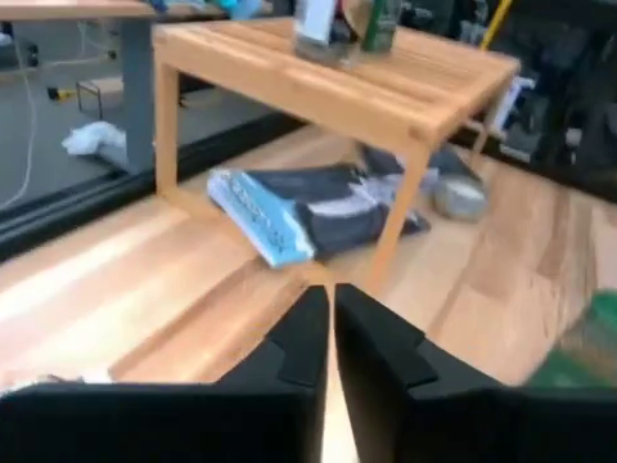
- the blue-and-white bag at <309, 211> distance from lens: 0.451 m
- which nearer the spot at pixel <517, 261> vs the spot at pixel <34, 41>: The spot at pixel <517, 261>
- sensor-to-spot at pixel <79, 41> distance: 3.008 m
